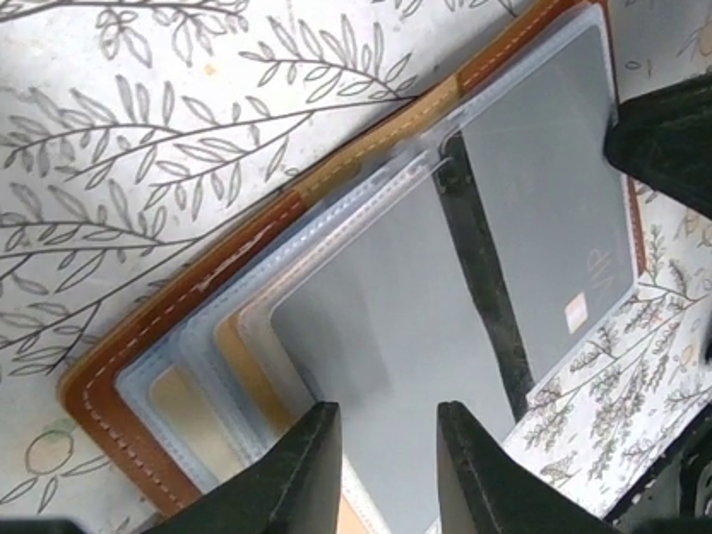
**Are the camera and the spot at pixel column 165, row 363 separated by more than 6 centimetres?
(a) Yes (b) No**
(a) Yes

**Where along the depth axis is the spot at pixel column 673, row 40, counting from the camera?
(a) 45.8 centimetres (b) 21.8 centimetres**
(b) 21.8 centimetres

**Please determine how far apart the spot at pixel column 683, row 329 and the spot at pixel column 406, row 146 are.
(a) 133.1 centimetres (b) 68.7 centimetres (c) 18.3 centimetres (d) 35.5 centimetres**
(c) 18.3 centimetres

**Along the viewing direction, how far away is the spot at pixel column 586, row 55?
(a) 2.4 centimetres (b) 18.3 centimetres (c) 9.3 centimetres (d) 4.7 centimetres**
(b) 18.3 centimetres

